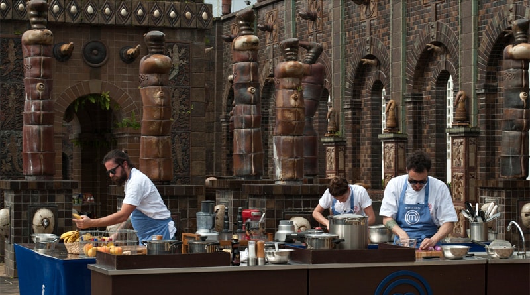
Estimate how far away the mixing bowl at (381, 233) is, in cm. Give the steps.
Opposite edges: (368, 233), (392, 233)
Actual size: about 22.0 cm
Size in pixels = 392 - 368 = 24 px
Focal length: about 1120 px
Depth = focal length * actual size / size in pixels = 1120 * 22.0 / 24 = 1026.7 cm
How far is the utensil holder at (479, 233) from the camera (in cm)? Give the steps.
Opposite edges: (478, 222), (478, 242)
Actual size: about 21.1 cm
Size in pixels = 242 - 222 = 20 px
Depth = focal length * actual size / size in pixels = 1120 * 21.1 / 20 = 1181.6 cm
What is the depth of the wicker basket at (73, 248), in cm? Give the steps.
Opposite edges: (64, 247), (81, 247)
Actual size: about 14.0 cm
Size in pixels = 81 - 64 = 17 px
Depth = focal length * actual size / size in pixels = 1120 * 14.0 / 17 = 922.4 cm
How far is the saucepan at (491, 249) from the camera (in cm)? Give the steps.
Opposite edges: (472, 242), (509, 242)
Actual size: about 30.8 cm
Size in pixels = 509 - 472 = 37 px
Depth = focal length * actual size / size in pixels = 1120 * 30.8 / 37 = 932.3 cm
